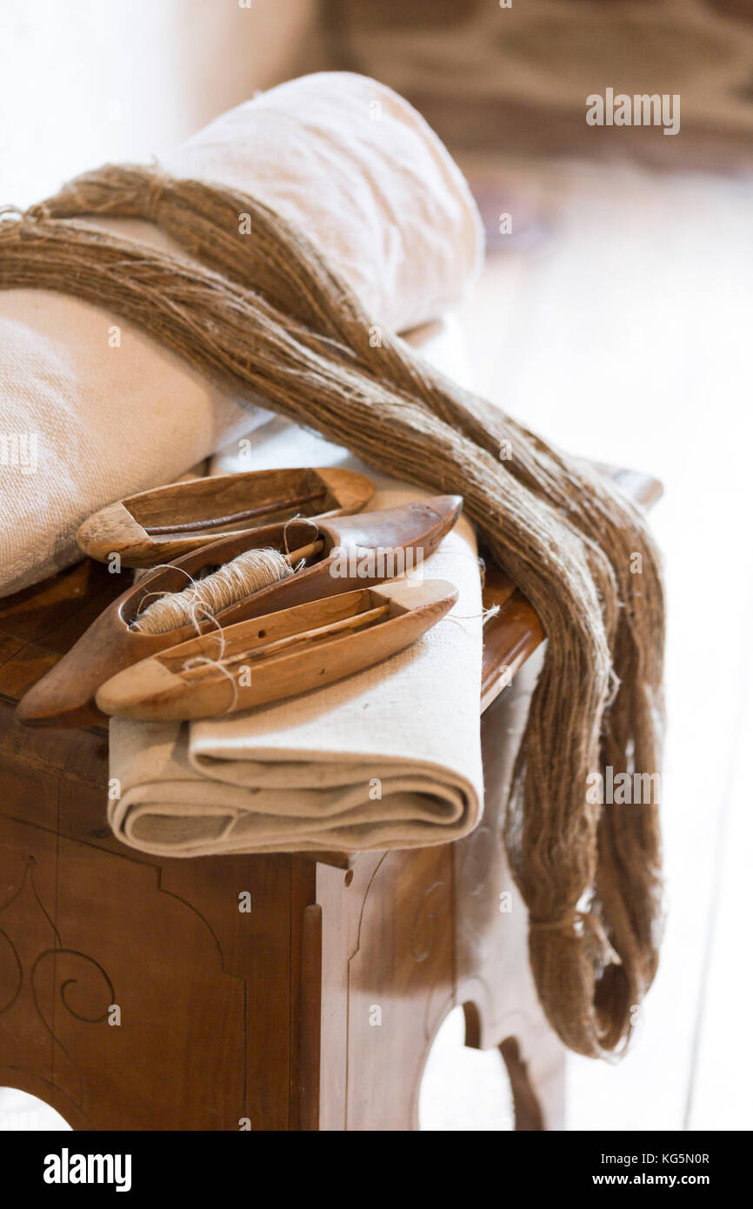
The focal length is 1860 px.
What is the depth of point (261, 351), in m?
1.35
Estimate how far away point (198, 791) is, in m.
1.05
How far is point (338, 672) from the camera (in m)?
1.11
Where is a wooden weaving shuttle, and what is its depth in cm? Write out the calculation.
Pixel: (325, 576)
Edge pixels: (17, 710), (459, 496)
Span in pixels = sqrt((459 - 17)^2 + (710 - 496)^2) = 491 px
True span: about 31.0 cm
Depth = focal length * true span / span in pixels = 1860 * 31.0 / 491 = 117.4 cm
